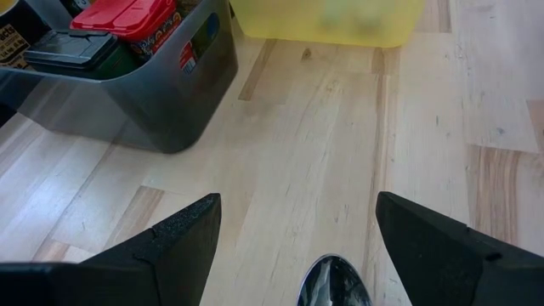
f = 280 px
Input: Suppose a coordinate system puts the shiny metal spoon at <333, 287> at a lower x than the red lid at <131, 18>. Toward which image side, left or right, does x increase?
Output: left
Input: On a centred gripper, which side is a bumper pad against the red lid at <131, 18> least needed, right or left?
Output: right
